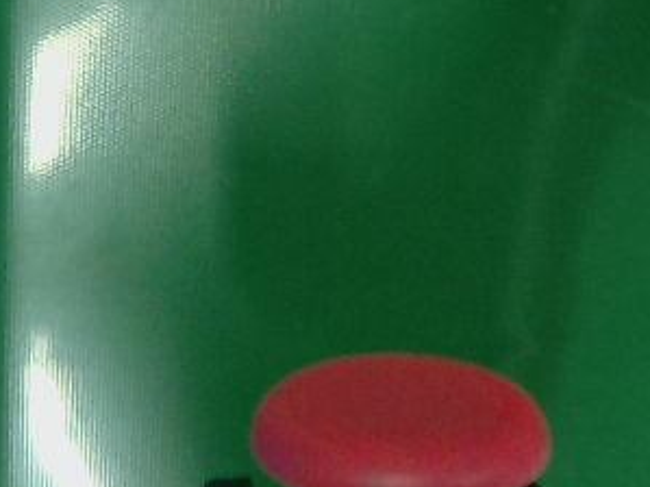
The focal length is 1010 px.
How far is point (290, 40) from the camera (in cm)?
21.4
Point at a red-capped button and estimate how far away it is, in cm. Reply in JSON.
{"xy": [396, 440], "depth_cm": 13.7}
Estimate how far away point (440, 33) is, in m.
0.21
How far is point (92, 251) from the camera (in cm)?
22.3
